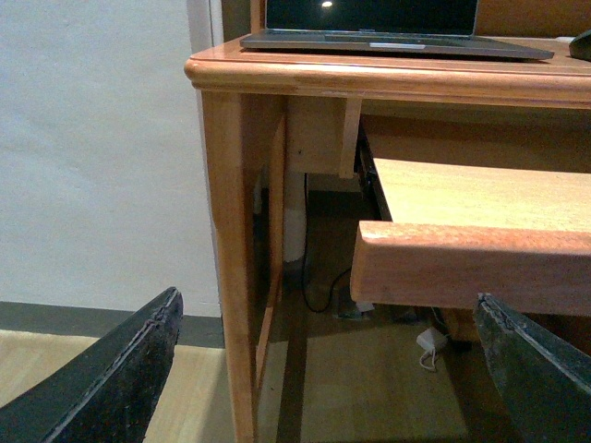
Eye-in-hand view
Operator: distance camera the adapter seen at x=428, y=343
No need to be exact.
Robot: 976 mm.
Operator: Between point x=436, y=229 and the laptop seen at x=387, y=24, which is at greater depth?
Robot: The laptop seen at x=387, y=24.
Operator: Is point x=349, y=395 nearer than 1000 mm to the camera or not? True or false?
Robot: true
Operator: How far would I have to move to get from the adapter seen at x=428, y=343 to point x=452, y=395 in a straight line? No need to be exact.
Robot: It comes to 142 mm.
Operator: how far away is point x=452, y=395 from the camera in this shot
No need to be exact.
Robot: Estimated at 865 mm.
